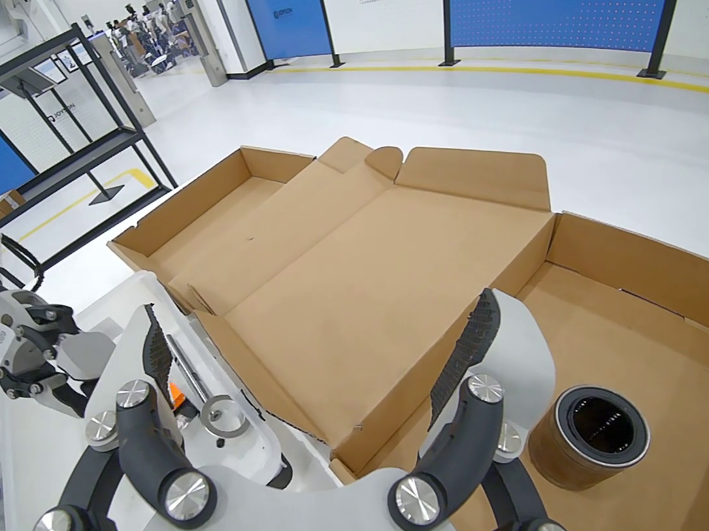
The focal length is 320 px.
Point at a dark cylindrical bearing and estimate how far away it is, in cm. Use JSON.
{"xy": [593, 434], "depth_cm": 20.0}
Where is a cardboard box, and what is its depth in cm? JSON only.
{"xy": [337, 292], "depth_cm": 33.3}
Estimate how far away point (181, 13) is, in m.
3.935
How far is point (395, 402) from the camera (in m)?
0.245
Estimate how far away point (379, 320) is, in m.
0.288
